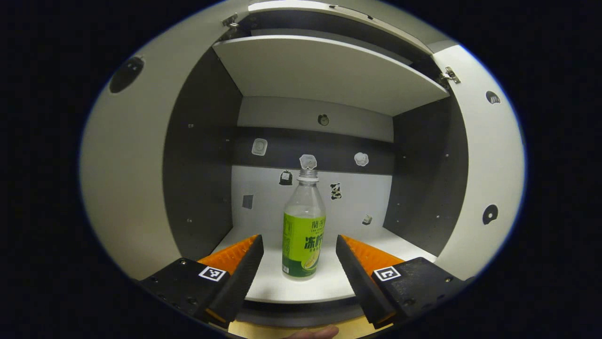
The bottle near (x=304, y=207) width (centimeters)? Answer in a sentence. In reality, the bottle near (x=304, y=207) is 5.6 cm wide.
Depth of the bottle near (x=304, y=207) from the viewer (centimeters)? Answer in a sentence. From where the picture was taken, the bottle near (x=304, y=207) is about 19.4 cm away.
